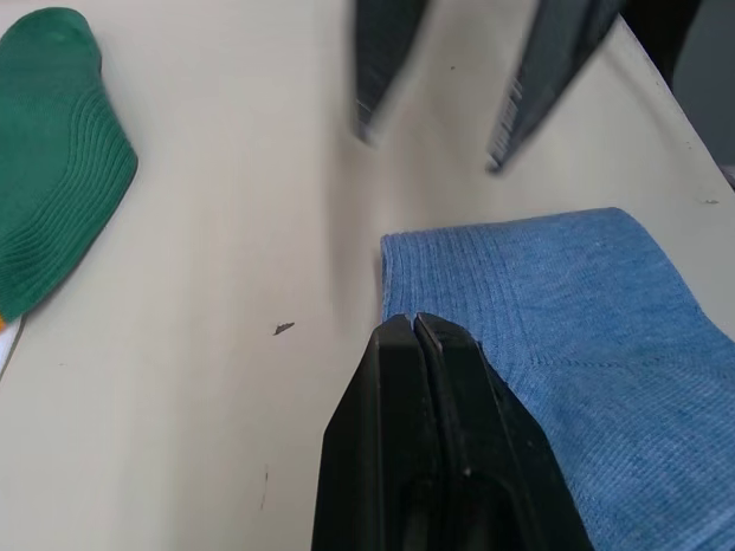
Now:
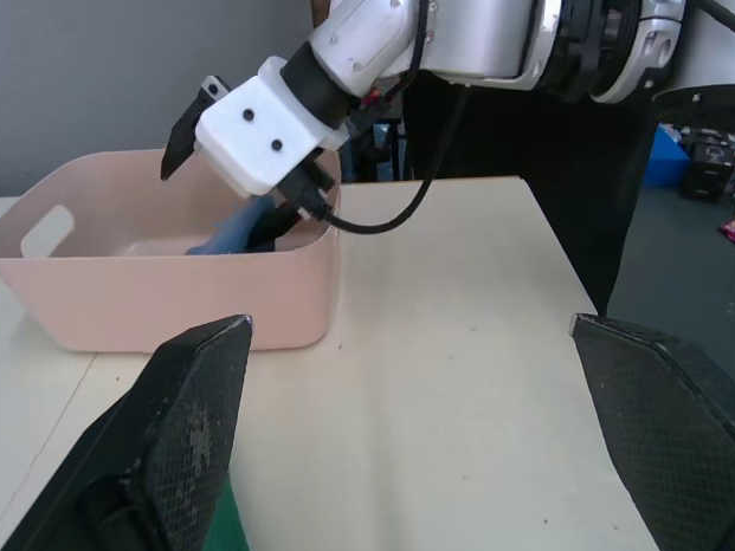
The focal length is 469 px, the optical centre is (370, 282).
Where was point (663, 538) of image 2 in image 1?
on the gripper
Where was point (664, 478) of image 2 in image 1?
on the gripper
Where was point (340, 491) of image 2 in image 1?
[216, 67]
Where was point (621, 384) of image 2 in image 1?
on the gripper
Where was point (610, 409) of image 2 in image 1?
on the gripper
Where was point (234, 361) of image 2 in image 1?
on the gripper
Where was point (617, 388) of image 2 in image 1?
on the gripper
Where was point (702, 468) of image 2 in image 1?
on the gripper
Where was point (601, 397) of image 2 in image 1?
on the gripper
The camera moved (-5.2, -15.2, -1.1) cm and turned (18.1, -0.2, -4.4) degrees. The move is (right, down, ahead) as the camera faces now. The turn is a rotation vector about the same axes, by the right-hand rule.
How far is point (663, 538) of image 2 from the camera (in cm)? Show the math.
In image 1: it moves with the camera, so can't triangulate
Depth ≈ 7.1 cm
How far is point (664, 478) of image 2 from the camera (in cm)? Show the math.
In image 1: it moves with the camera, so can't triangulate
Depth ≈ 7.0 cm
